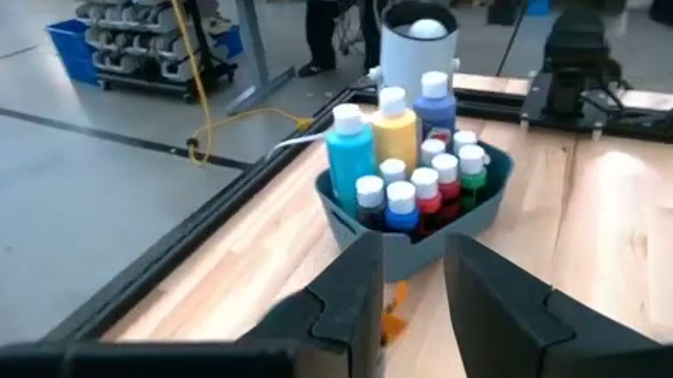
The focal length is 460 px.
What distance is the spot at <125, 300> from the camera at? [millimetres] 497 mm
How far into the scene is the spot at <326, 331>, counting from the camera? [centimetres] 6.3 cm
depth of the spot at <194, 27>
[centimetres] 302.9 cm
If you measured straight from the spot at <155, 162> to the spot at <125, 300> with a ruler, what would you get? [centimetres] 219.9 cm
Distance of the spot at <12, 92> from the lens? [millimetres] 3585 mm
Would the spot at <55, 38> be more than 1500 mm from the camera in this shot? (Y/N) Y
